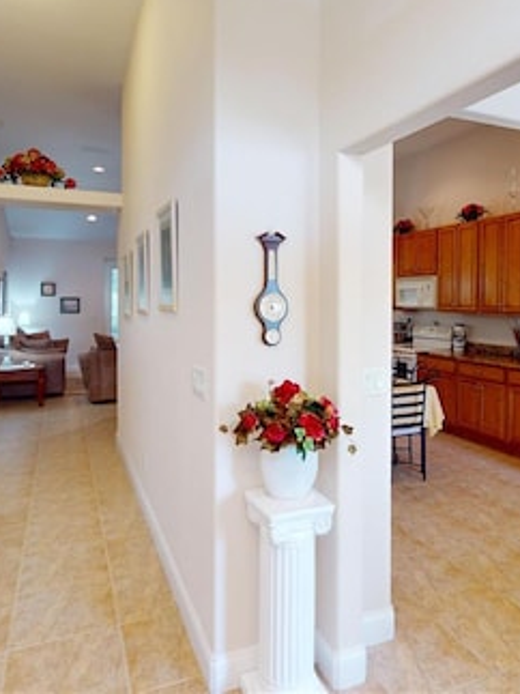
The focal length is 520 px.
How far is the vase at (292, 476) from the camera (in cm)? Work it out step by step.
Opposite edges: (260, 470), (318, 470)
Physical size ≈ 20.3 cm
Apparent size = 318 - 260 = 58 px
Distance = focal length · physical size / apparent size = 520 · 20.3 / 58 = 182.0 cm
